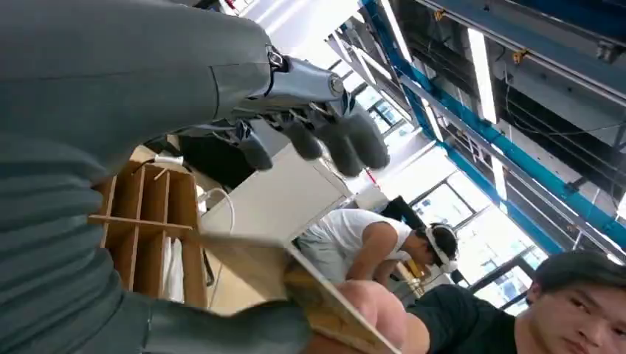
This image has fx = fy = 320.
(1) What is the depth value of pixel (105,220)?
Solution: It's about 10.5 inches away.
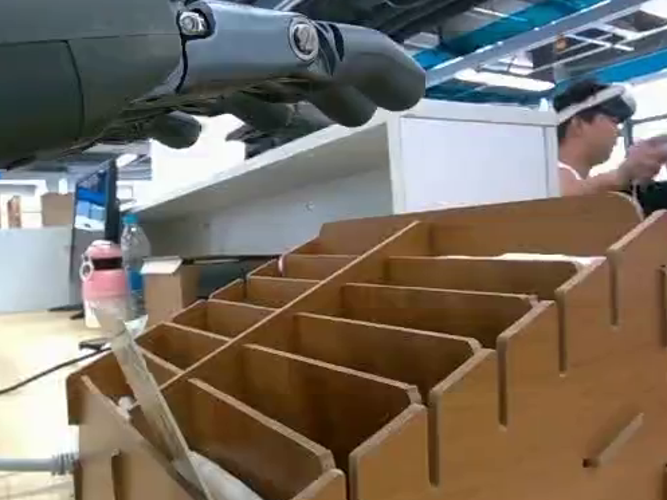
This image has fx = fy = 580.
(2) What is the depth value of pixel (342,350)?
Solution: It's about 7.2 inches away.
